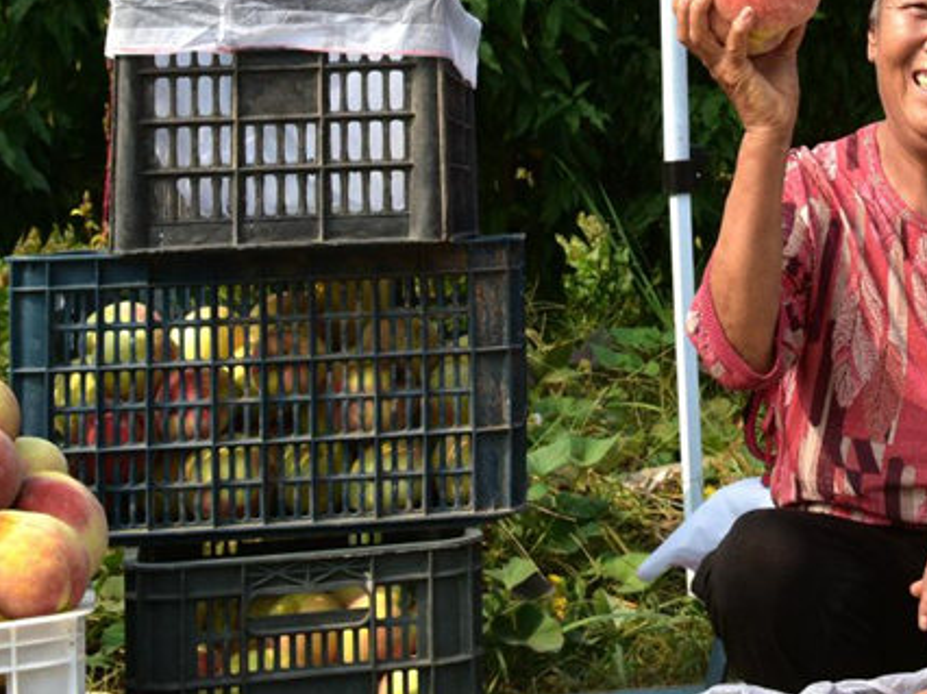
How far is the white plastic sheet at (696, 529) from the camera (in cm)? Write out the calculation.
Edge pixels: (643, 581), (762, 482)
True size ≈ 27.0 cm
Apparent size = √((762 − 643)² + (581 − 482)²) = 155 px
Focal length ≈ 1670 px
Distance from the camera = focal length × true size / apparent size = 1670 × 27.0 / 155 = 290.9 cm
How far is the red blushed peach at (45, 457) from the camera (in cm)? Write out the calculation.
Edge pixels: (17, 455), (64, 455)
True size ≈ 6.5 cm
Apparent size = 64 − 17 = 47 px
Distance from the camera = focal length × true size / apparent size = 1670 × 6.5 / 47 = 231.0 cm
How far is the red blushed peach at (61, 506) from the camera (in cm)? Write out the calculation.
Edge pixels: (23, 481), (108, 548)
True size ≈ 14.3 cm
Apparent size = √((108 − 23)² + (548 − 481)²) = 108 px
Distance from the camera = focal length × true size / apparent size = 1670 × 14.3 / 108 = 221.1 cm
